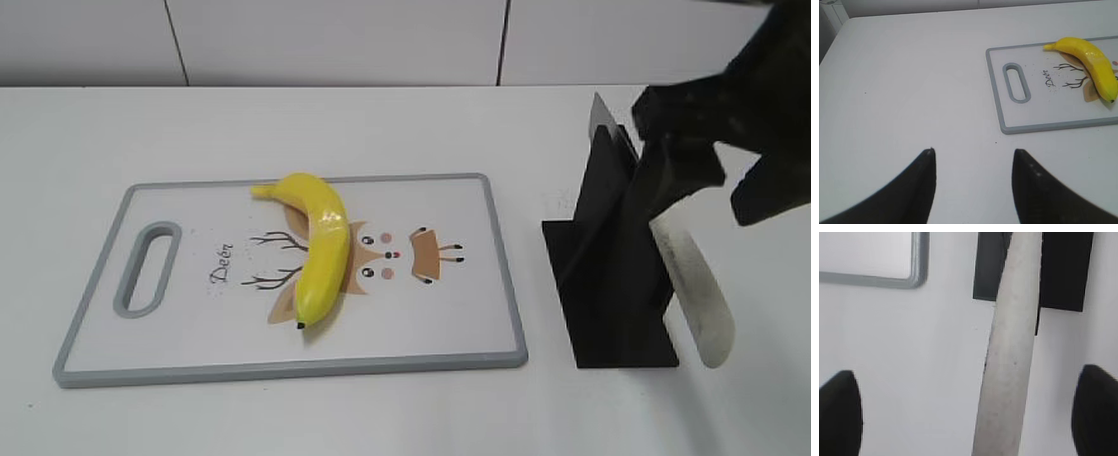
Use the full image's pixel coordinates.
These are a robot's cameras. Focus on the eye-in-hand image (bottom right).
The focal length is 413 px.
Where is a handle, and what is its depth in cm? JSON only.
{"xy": [1009, 364], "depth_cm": 16.6}
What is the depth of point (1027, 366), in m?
0.169
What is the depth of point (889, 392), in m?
0.332
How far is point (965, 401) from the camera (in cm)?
32.2
